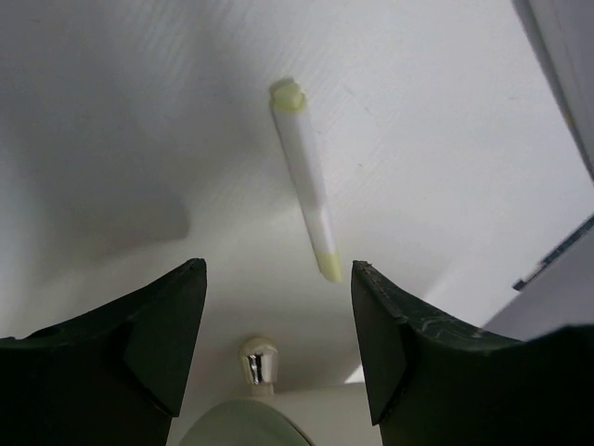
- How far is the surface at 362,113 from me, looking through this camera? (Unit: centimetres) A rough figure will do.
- 16 cm, roughly.
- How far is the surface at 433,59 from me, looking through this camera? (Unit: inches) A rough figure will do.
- About 6 in from the camera.
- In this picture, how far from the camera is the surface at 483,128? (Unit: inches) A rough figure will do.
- It's about 8 in away.
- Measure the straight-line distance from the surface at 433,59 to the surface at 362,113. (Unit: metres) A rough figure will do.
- It's about 0.04 m.
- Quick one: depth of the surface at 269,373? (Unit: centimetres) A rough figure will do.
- The camera is 23 cm from the surface at 269,373.
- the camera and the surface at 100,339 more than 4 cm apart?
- Yes.
